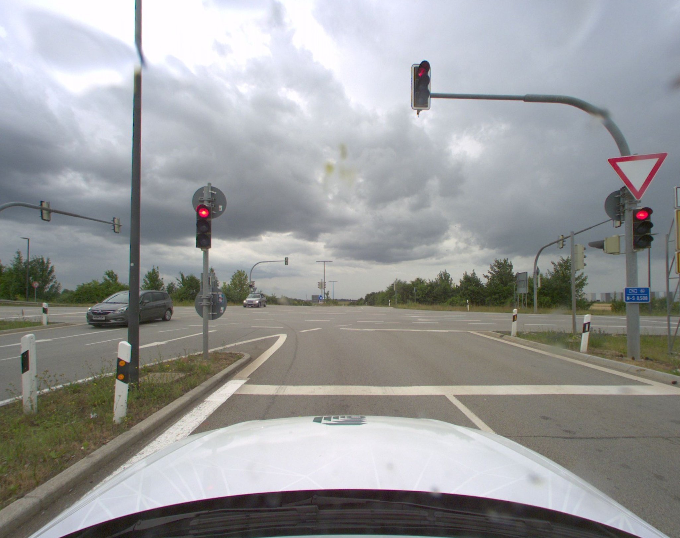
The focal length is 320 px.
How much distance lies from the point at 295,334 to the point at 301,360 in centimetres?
446

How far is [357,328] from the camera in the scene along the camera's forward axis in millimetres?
13960

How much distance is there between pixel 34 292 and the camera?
125ft

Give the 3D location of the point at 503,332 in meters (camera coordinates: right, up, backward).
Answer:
(6.48, -2.52, -12.70)

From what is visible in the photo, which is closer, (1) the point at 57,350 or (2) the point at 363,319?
(1) the point at 57,350

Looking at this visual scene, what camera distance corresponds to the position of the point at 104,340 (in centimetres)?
1043

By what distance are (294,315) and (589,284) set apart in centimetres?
3177

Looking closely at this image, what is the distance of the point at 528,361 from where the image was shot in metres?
7.19

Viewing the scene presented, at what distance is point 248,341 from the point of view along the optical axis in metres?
9.97

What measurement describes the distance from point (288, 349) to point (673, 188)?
441 inches

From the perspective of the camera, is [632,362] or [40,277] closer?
[632,362]

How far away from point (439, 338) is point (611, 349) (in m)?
4.55

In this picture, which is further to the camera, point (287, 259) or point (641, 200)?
point (287, 259)

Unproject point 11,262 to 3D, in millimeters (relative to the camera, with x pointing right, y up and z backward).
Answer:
(-39191, 712, -37829)

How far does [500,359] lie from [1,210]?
21.4 meters

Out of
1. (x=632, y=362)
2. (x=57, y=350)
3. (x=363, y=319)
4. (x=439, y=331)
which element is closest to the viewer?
(x=632, y=362)

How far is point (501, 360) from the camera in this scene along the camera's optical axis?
7337 mm

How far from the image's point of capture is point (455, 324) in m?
16.3

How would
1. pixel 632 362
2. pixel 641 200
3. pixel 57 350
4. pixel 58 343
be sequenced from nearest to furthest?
pixel 632 362 → pixel 57 350 → pixel 641 200 → pixel 58 343

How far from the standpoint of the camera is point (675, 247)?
8.78 metres

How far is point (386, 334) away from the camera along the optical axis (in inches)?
481

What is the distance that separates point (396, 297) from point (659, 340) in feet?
122

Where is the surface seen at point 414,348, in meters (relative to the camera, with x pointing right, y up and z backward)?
(2.14, -2.27, -9.10)
